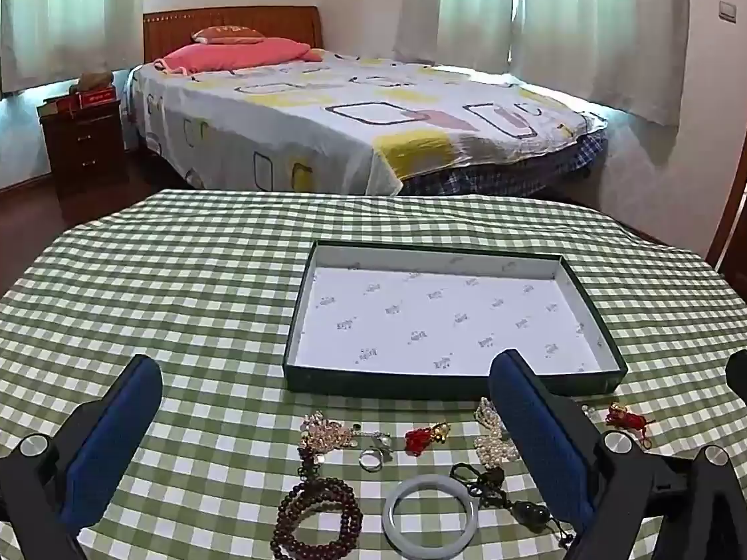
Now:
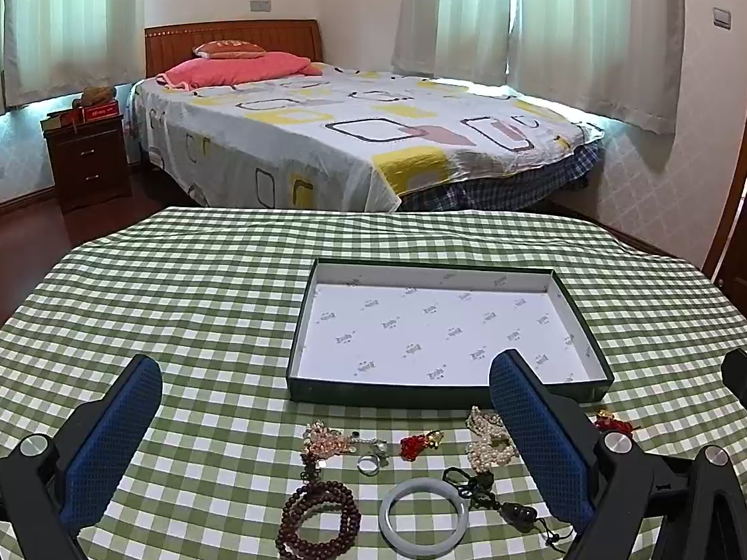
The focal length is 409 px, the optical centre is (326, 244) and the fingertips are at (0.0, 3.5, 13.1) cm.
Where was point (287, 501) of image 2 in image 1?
[283, 499]
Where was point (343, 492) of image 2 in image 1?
[344, 490]
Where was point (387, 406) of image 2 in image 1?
[390, 396]
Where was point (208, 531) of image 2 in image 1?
[198, 531]
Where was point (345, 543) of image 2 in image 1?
[346, 546]
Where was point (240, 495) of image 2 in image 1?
[232, 492]
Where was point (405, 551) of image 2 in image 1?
[410, 553]
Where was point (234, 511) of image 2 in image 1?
[226, 510]
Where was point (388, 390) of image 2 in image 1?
[391, 380]
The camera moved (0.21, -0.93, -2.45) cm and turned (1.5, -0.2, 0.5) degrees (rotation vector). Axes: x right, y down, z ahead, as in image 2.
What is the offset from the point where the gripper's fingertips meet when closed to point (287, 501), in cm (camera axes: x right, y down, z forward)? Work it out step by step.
Match in image 1: (283, 499)
Lens distortion: too large to triangulate
Depth by eye ≈ 26.7 cm
Right of the camera ≈ -3.0 cm
Down from the camera ≈ 19.7 cm
From the fingertips = (right, down, depth) - fingertips = (-3.0, 19.7, 26.7) - (0.0, 3.5, 13.1) = (-3.0, 16.2, 13.6) cm
Between the fingers? no
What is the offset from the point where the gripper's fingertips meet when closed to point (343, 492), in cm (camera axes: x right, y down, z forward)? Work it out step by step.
Match in image 1: (344, 490)
Lens distortion: too large to triangulate
Depth by eye ≈ 27.6 cm
Right of the camera ≈ 1.4 cm
Down from the camera ≈ 19.3 cm
From the fingertips = (right, down, depth) - fingertips = (1.4, 19.3, 27.6) - (0.0, 3.5, 13.1) = (1.4, 15.8, 14.5) cm
Between the fingers? no
